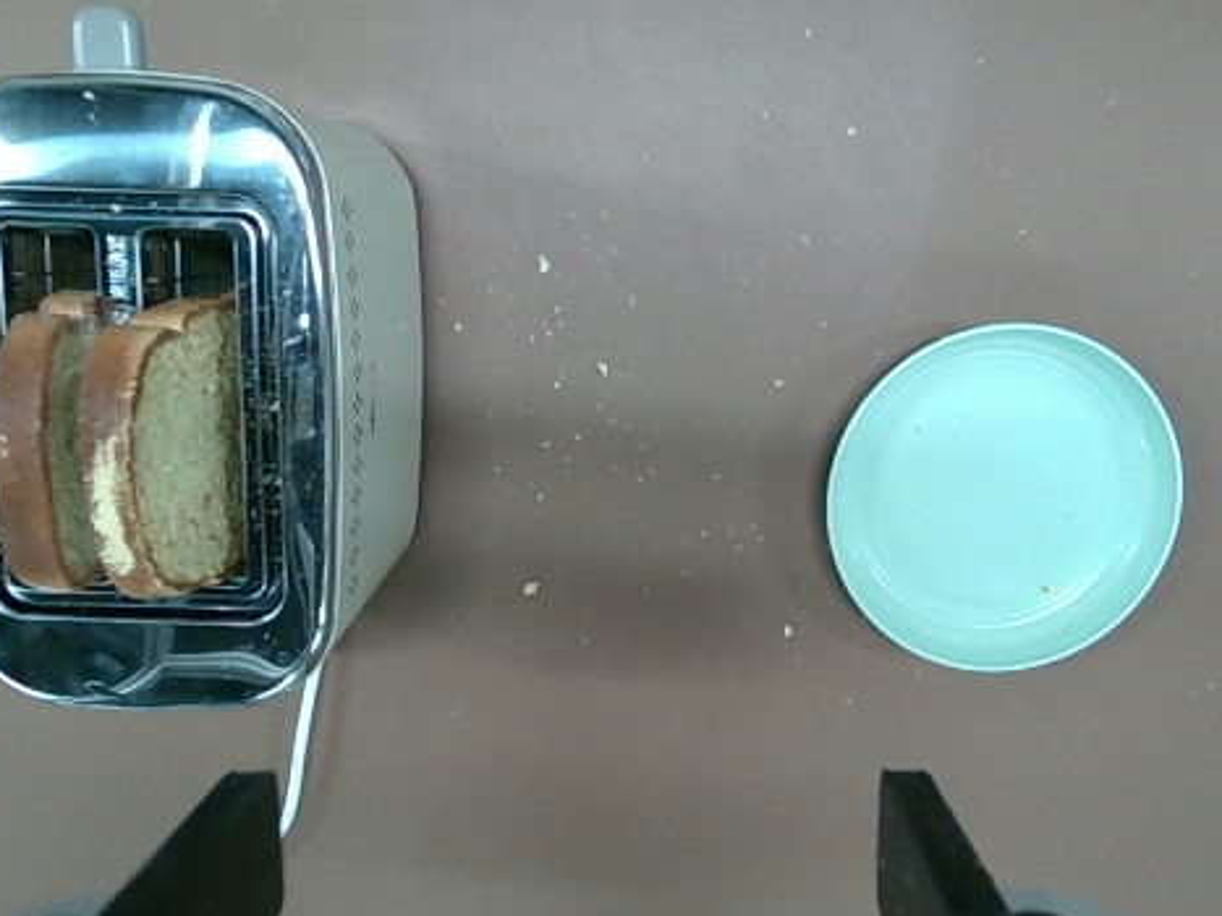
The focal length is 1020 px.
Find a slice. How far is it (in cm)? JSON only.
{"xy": [158, 391], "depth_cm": 34.4}
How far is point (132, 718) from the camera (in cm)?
59.5
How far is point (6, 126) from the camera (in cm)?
36.4
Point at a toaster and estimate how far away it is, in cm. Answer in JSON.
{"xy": [142, 187], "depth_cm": 36.9}
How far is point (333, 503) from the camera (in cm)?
39.8
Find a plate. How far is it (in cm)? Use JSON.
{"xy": [1008, 475], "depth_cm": 57.4}
